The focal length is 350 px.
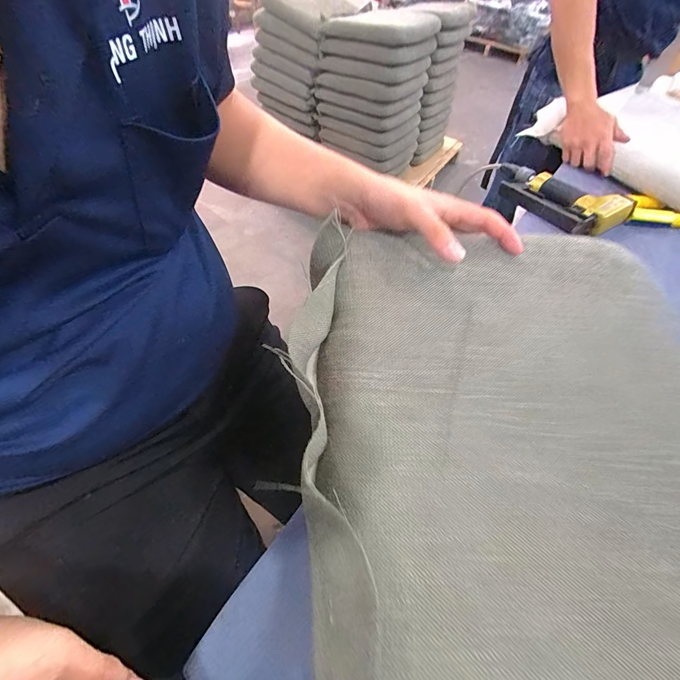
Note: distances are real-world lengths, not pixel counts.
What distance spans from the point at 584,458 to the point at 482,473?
3.44 inches

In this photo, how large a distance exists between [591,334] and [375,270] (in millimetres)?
219

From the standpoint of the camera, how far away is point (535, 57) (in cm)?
95.4

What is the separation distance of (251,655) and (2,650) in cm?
14.7

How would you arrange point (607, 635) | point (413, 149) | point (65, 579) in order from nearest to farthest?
1. point (607, 635)
2. point (65, 579)
3. point (413, 149)

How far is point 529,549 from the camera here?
0.241m

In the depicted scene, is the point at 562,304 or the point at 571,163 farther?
the point at 571,163

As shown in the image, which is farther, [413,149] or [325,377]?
[413,149]

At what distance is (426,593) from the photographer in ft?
0.739

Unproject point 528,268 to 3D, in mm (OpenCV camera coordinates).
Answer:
(200, -76, 371)

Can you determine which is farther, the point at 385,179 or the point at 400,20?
the point at 400,20

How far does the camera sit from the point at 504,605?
8.81 inches

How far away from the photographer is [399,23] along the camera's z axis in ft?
6.067

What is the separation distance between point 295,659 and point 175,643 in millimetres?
157

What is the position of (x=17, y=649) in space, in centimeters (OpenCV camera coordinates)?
(-18.5, 17.8, 20.1)

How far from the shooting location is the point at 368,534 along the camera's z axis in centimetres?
24.2

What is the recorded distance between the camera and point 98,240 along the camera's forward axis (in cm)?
24.1

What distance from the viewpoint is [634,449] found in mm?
284

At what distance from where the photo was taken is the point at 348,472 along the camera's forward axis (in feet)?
0.866

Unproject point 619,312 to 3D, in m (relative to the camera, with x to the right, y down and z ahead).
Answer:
(0.283, -0.028, 0.355)

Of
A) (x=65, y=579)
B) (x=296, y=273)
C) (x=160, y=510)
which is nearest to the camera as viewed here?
(x=65, y=579)

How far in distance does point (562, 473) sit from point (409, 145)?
218.0cm

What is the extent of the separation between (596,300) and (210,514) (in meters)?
0.481
